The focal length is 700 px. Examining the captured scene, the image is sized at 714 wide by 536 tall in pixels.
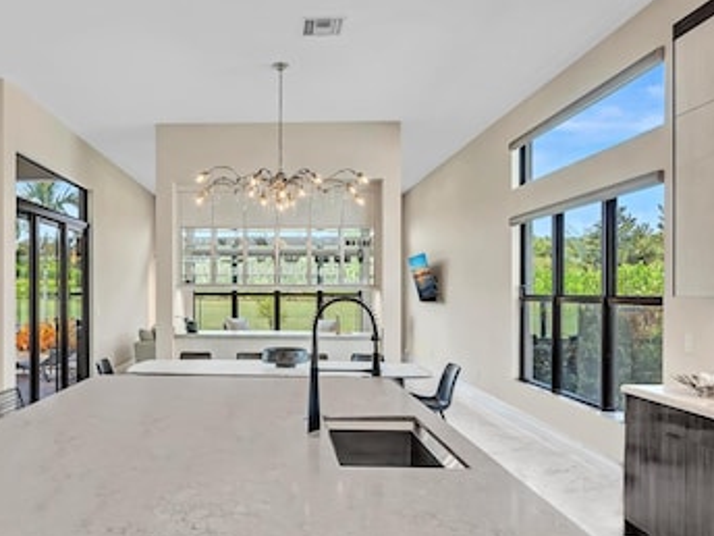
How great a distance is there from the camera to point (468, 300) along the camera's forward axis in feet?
31.2

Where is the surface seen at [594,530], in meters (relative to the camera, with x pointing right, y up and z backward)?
(1.28, -1.44, -3.96)

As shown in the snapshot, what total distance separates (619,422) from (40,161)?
5821 mm

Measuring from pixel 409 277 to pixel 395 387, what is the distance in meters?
10.4

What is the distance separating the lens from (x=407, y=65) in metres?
6.08

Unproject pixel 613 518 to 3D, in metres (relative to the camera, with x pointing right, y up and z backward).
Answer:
(1.46, -1.46, -4.21)

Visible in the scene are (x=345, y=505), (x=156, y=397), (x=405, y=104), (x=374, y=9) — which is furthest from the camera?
(x=405, y=104)

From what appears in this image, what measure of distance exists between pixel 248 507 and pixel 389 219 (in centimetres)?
655

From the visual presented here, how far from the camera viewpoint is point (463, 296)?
9690 mm

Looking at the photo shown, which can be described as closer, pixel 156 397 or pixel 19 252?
pixel 156 397

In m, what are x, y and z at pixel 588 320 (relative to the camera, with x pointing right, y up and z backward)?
(1.92, -0.47, -6.28)

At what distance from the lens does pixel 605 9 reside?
5.18 meters

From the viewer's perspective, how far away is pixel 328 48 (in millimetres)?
5606

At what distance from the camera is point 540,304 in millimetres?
7379

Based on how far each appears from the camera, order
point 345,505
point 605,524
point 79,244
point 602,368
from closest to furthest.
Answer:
point 345,505, point 605,524, point 602,368, point 79,244

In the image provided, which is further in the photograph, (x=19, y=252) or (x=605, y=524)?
(x=19, y=252)

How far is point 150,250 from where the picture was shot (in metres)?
13.1

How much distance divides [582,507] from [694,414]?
144cm

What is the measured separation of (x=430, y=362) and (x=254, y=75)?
6.35 metres

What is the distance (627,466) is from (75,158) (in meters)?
6.83

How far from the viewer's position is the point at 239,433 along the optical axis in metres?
2.06

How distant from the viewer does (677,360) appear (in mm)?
4698

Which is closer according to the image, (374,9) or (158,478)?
(158,478)
